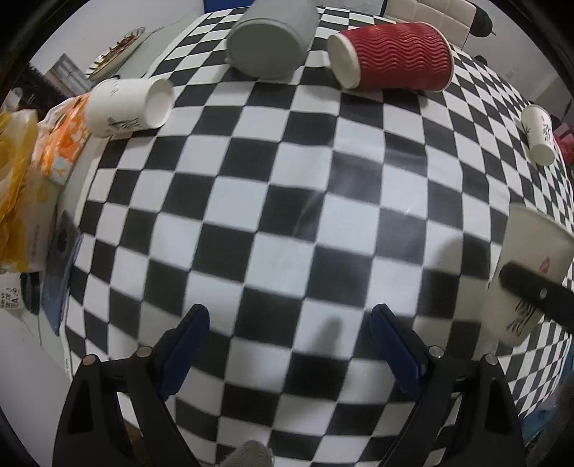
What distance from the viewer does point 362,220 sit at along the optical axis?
0.167 m

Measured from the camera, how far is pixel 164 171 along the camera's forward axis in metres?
0.180

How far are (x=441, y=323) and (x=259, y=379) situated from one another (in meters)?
0.163

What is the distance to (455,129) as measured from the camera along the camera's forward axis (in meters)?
0.180

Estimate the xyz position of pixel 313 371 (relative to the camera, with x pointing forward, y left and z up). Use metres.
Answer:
(0.150, -0.020, -0.099)

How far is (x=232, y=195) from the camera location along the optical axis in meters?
0.173

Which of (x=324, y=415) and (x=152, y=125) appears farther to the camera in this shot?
(x=152, y=125)

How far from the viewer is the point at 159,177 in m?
0.179

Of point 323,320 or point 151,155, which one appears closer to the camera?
point 323,320

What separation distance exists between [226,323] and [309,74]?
0.261 m

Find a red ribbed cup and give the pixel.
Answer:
(390, 59)

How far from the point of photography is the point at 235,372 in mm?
151

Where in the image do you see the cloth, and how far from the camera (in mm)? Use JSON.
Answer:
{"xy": [287, 198], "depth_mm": 171}

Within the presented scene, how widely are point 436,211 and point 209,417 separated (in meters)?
0.278

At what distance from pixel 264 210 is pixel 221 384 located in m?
0.148

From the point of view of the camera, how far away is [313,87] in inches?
7.45

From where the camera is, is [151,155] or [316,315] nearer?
[316,315]

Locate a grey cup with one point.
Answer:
[272, 39]

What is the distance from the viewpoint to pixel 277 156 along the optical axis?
177 mm

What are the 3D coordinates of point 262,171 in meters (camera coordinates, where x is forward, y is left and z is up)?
(0.175, 0.021, 0.060)
